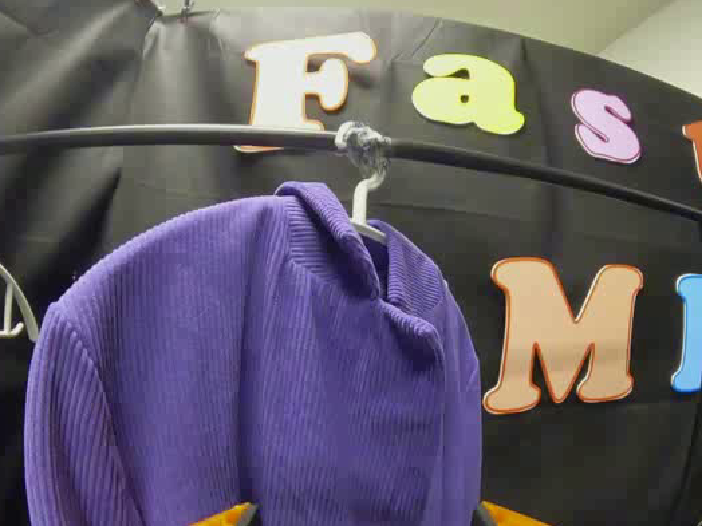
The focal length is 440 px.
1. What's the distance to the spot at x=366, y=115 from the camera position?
About 73.3 cm from the camera.
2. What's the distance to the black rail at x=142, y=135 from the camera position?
About 26.6 cm from the camera.
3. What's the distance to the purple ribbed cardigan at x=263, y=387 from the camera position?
About 18.5 cm from the camera.
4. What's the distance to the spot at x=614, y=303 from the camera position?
About 64.3 cm from the camera.
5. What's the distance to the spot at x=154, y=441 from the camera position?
About 14.2 cm from the camera.
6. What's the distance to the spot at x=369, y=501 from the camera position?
About 18.0 cm from the camera.
